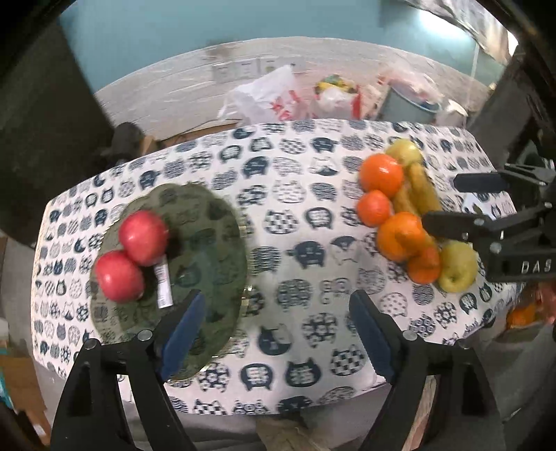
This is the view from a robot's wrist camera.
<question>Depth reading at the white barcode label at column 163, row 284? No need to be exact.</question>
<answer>The camera is 0.25 meters from the white barcode label at column 163, row 284.</answer>
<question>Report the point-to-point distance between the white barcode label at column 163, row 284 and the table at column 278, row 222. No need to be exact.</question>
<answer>0.17 meters</answer>
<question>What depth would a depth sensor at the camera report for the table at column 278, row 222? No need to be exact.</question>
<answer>Looks like 0.25 meters.</answer>
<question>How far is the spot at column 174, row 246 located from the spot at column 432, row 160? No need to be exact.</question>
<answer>approx 0.48 meters</answer>
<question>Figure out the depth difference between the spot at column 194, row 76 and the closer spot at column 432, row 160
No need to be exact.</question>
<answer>Estimated 0.27 meters.</answer>
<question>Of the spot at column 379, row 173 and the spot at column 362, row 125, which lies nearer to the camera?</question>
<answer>The spot at column 379, row 173, it seems.</answer>
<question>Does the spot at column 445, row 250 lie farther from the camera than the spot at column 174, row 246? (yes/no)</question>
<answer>no</answer>
